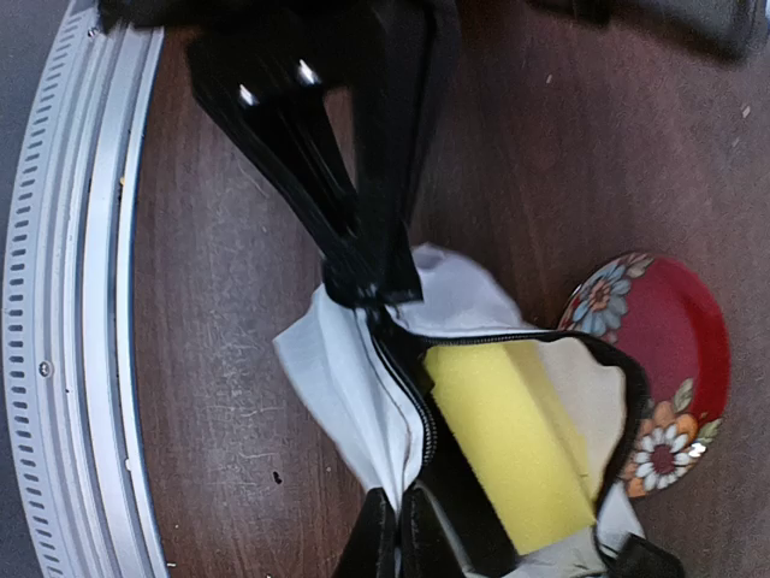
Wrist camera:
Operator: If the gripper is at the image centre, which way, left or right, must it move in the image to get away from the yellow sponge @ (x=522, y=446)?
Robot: left
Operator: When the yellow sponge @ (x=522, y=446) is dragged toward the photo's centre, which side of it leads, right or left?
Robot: left
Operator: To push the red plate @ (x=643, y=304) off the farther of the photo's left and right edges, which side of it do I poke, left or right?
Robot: right
